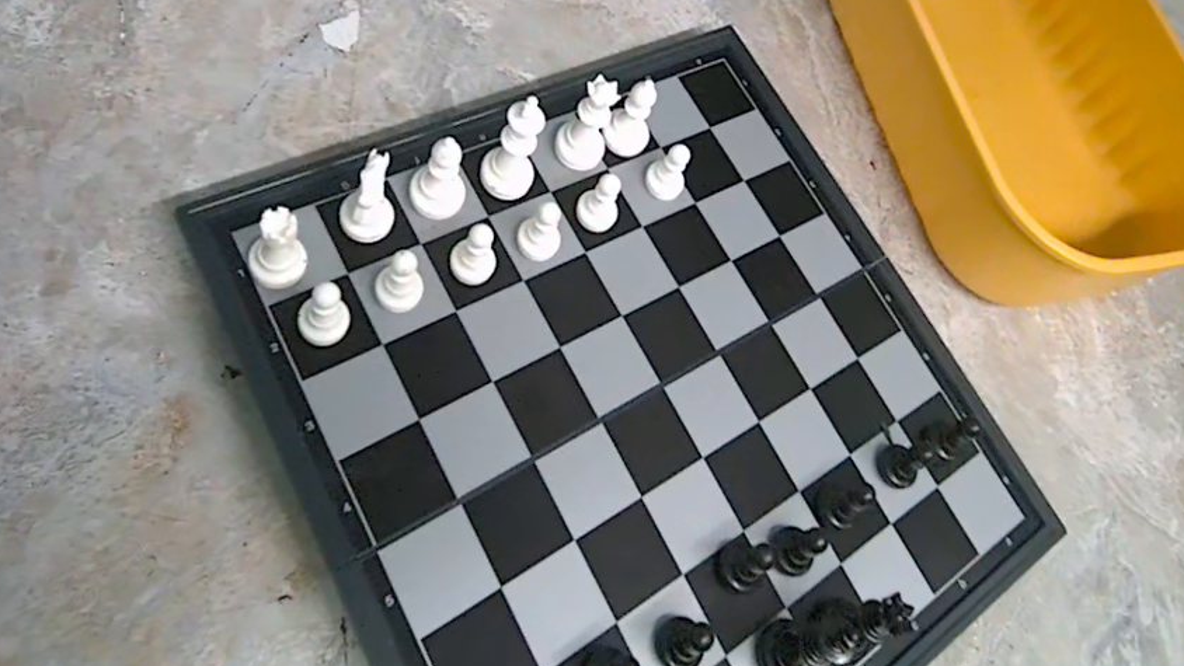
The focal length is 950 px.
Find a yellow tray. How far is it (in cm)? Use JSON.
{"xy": [1065, 147], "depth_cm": 51.8}
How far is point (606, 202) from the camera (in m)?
0.362
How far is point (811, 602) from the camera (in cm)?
32.9
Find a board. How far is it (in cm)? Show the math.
Pixel: (596, 415)
Endpoints: (349, 613), (941, 346)
Size in the image = sqrt((941 - 349)^2 + (613 - 346)^2) = 649 px
Actual size: about 24.6 cm
Distance from the camera = focal length * actual size / size in the image = 950 * 24.6 / 649 = 36.0 cm
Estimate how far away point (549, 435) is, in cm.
32.3
